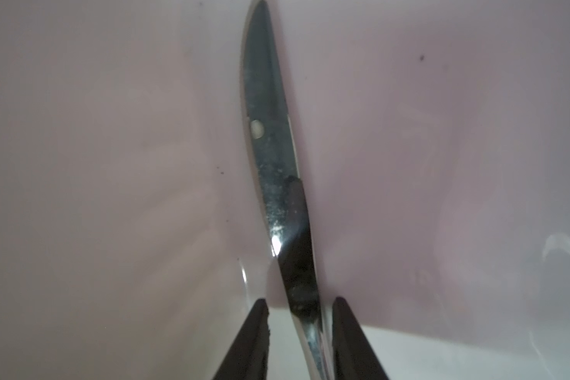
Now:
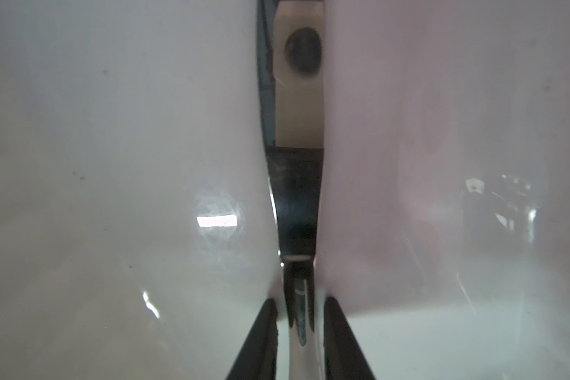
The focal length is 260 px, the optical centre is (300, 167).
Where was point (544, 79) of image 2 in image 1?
out of view
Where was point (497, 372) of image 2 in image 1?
out of view
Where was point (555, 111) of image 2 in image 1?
out of view
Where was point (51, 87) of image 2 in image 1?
[223, 97]
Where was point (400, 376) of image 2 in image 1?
out of view
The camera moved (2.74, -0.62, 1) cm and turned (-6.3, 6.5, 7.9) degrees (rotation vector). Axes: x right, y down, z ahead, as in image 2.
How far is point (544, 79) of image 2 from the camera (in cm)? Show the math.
Match in image 1: out of view, so can't triangulate
Depth ≈ 6.1 cm
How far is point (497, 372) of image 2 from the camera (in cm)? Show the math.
Match in image 1: out of view, so can't triangulate
Depth ≈ 10.2 cm
